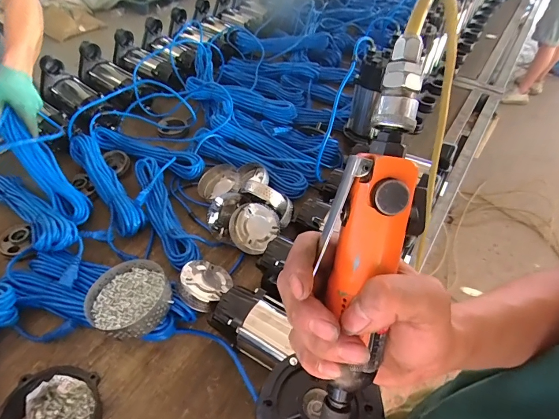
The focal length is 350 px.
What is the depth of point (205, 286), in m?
0.628
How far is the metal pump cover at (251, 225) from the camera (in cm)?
73.9
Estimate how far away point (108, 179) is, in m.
0.810
